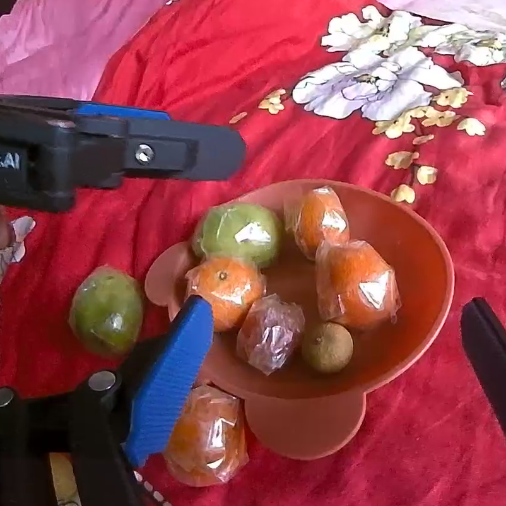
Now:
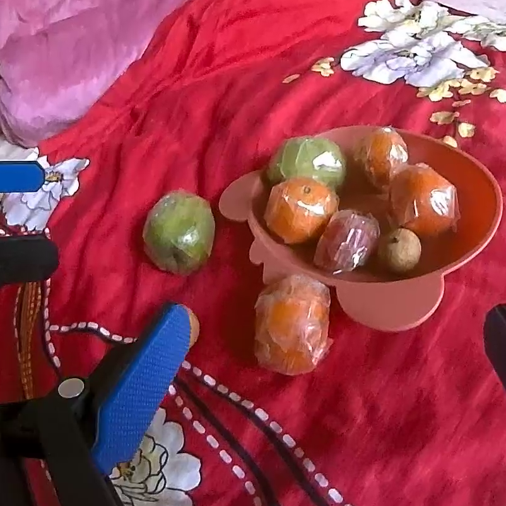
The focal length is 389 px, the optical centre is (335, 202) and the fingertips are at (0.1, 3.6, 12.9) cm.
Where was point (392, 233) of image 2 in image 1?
[316, 329]
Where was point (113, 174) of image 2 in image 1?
[54, 238]
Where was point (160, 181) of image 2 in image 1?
[96, 248]
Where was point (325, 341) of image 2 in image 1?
[236, 457]
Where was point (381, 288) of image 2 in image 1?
[291, 407]
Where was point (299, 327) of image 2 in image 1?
[198, 449]
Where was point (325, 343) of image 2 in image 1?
[236, 460]
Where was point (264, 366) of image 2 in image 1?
[175, 477]
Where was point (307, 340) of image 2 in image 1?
[209, 461]
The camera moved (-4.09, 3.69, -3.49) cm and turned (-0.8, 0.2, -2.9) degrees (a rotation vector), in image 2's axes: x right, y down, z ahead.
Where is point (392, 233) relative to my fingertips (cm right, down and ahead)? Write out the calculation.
Same point in image 1: (316, 329)
Lens distortion: small
With the camera's turn undone = (316, 329) rotated by (0.8, -0.2, 2.9) degrees = (308, 322)
Disparity in y = 322 - 233 = 89 px
Pixels from centre = 322 - 202 = 120 px
Depth = (focal length × move down - pixels from centre × move ahead) / disparity = (389 × 3.69 - 120 × (-3.49)) / 89 = (1435.41 - (-418.8)) / 89 = 1854.21 / 89 = 20.8 cm
Right of the camera = (x - centre x) × depth / focal length = (392 - 335) × 20.8 / 389 = 3.0 cm
Down from the camera = (y - centre y) × depth / focal length = (233 - 202) × 20.8 / 389 = 1.7 cm
From the fingertips = (right, down, depth) - fingertips = (3.0, 1.7, 20.8) - (0.1, 3.6, 12.9) = (2.9, -1.9, 7.9) cm
Is that point where the fingertips would close? no
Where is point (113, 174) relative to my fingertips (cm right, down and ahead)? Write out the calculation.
Same point in image 1: (54, 238)
Lens distortion: too large to triangulate
Depth by eye ≈ 28.3 cm
Right of the camera ≈ -18.4 cm
Down from the camera ≈ -2.3 cm
From the fingertips = (right, down, depth) - fingertips = (-18.4, -2.3, 28.3) - (0.1, 3.6, 12.9) = (-18.5, -5.9, 15.4) cm
Is that point where the fingertips would close? no
